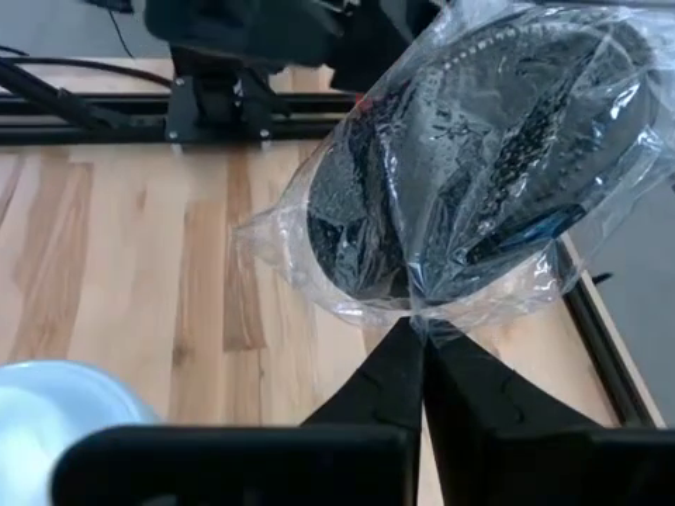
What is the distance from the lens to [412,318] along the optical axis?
100mm

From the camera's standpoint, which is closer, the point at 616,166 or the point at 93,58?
the point at 616,166

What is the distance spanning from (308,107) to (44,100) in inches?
11.78

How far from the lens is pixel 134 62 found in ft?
2.201

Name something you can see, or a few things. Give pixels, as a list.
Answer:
- clear crinkly plastic bag [492, 155]

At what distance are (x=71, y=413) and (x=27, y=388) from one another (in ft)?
0.070

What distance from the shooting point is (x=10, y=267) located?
0.471 m

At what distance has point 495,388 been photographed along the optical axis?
6.7 cm

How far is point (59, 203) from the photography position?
522 mm

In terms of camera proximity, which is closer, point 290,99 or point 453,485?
point 453,485

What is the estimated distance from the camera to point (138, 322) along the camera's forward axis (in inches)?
17.46

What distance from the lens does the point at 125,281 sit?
468mm

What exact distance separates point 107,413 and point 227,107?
1.485 feet

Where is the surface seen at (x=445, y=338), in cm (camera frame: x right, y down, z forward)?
(2.2, 1.7, 9.0)

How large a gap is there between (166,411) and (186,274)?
137 millimetres

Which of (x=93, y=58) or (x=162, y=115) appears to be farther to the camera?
(x=93, y=58)

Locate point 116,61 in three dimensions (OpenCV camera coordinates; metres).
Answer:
(-0.310, -0.271, 0.671)

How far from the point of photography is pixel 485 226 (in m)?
0.107
